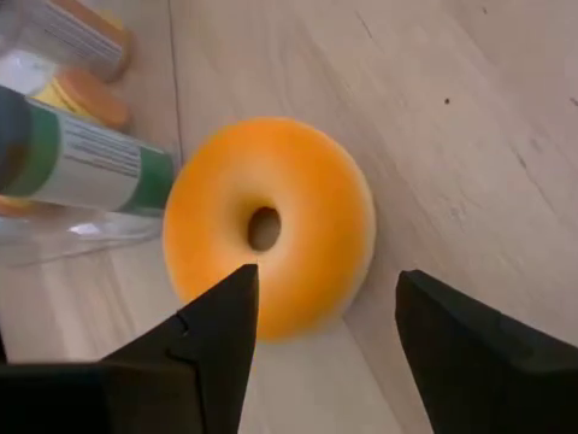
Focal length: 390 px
In this picture, how far from the camera is the spot at 450,387? [inches] Just the number.
Answer:
3.0
Depth reading at the donut at pixel 269,227? [inches] Just the number.
Answer:
6.0
What's the distance from my viewpoint to the spot at 506,111? [inches] Just the number.
Answer:
5.4
